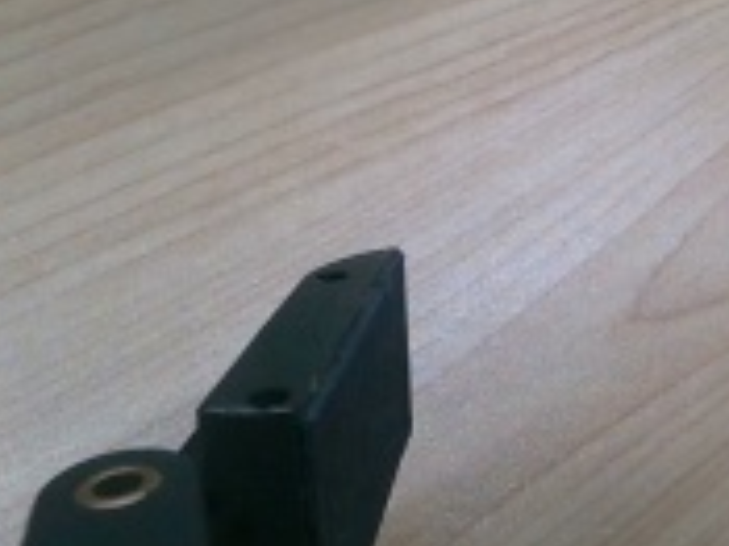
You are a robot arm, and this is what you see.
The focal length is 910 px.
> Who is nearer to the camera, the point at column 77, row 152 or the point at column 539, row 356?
the point at column 539, row 356
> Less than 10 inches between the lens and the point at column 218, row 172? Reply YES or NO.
YES
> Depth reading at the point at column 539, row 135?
6.1 inches
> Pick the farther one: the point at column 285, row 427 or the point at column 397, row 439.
the point at column 397, row 439
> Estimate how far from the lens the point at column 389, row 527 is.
4.7 inches
